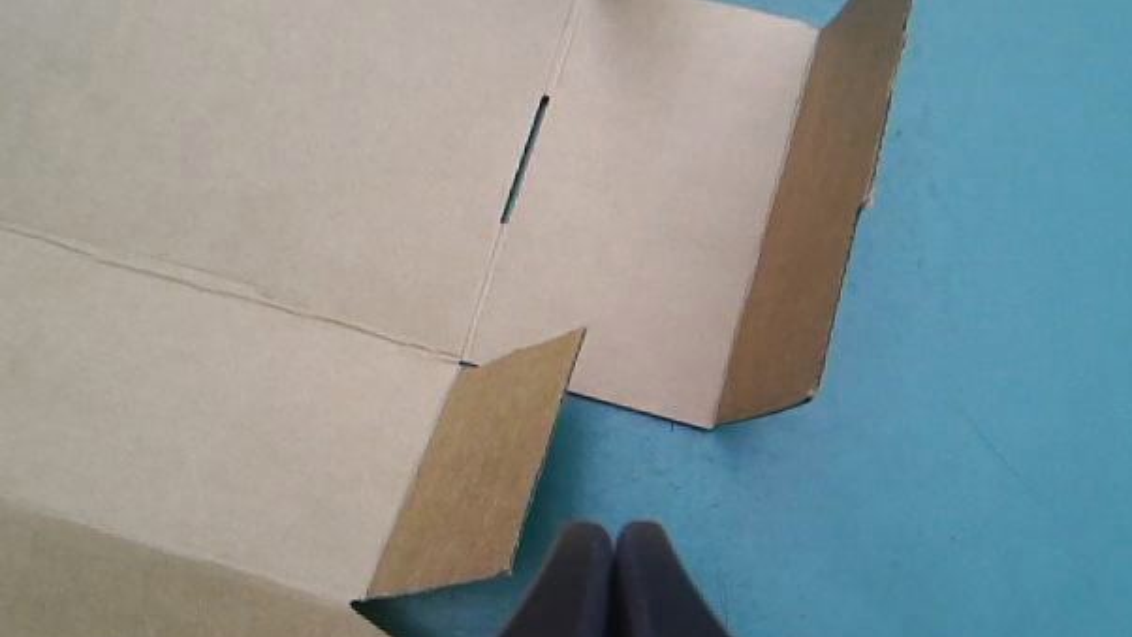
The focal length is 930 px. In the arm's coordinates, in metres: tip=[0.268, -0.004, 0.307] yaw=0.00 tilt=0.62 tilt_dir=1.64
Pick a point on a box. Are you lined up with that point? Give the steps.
Box: pixel (335, 186)
Spot straight below the gripper: (625, 588)
Error right in the image ≈ -0.123 m
Error up in the image ≈ 0.159 m
Image right, in the arm's axes = (cos(yaw), sin(yaw)) = (cos(0.00), sin(0.00)) = (1.000, 0.000)
Image up, in the arm's axes = (-sin(yaw), cos(yaw)) = (0.000, 1.000)
Move = error right × image right + error up × image up = -0.123 × (1.000, 0.000) + 0.159 × (0.000, 1.000) = (-0.123, 0.159) m
Goal = tip + move = (0.268, -0.004) + (-0.123, 0.159) = (0.145, 0.155) m
Length of the move = √((-0.123)² + 0.159²) = 0.201 m
Lined up (within 0.02 m)? 0.201 ≥ 0.02, so no
